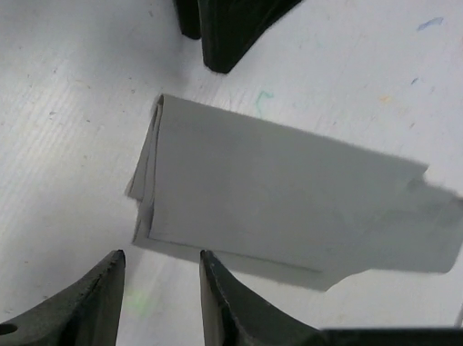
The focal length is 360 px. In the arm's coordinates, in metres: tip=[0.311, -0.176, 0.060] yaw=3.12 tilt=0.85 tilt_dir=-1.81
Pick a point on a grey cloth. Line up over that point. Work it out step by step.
Grey cloth: at (296, 207)
Where the gripper would land: (145, 239)
Gap right in the image: about 0.097 m
Gap up in the image: about 0.017 m
Image right, in the arm's axes = (cos(yaw), sin(yaw)) = (cos(3.12), sin(3.12)) = (-1.000, 0.022)
Image up, in the arm's axes = (-sin(yaw), cos(yaw)) = (-0.022, -1.000)
Move = gap right * image right + gap up * image up = 0.097 * (-1.000, 0.022) + 0.017 * (-0.022, -1.000) = (-0.097, -0.015) m
New position = tip + move = (0.311, -0.176) + (-0.097, -0.015) = (0.214, -0.191) m
Length of the move = sqrt((-0.097)^2 + (-0.015)^2) = 0.098 m
Lined up to begin with (within 0.02 m)? 0.098 >= 0.02, so no
